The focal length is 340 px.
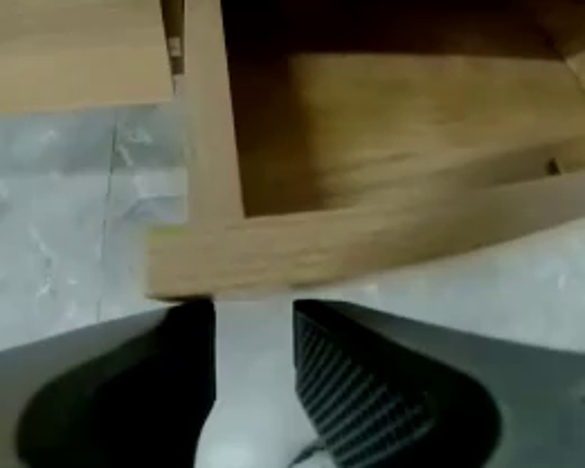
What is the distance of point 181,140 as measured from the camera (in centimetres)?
52.5

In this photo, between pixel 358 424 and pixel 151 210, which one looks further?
pixel 151 210

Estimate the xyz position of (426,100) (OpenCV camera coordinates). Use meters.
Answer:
(0.087, -0.079, 0.199)

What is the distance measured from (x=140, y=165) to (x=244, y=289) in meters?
0.488

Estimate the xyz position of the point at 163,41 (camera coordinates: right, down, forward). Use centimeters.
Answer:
(-6.1, -9.0, 13.5)

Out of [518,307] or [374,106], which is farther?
[518,307]

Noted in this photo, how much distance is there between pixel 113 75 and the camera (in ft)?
0.506

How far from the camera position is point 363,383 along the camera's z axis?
80 millimetres

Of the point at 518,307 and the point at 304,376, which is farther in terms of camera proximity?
the point at 518,307

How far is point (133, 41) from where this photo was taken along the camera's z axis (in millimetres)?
131

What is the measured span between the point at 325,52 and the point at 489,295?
0.511m

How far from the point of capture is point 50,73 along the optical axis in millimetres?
141

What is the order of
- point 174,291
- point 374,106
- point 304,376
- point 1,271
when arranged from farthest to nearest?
point 1,271
point 374,106
point 304,376
point 174,291

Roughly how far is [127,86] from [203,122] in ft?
0.356

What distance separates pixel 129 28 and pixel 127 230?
40.4 centimetres

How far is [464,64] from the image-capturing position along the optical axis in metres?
0.217

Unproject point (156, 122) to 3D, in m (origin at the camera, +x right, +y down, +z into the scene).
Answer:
(-0.234, -0.184, 0.529)

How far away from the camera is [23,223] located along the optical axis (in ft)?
1.448

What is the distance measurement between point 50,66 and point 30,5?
4.7 centimetres

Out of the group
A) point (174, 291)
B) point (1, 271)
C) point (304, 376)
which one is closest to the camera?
point (174, 291)

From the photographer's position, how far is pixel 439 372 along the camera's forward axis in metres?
0.068

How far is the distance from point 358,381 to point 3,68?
21.2cm

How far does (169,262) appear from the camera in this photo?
0.289 ft
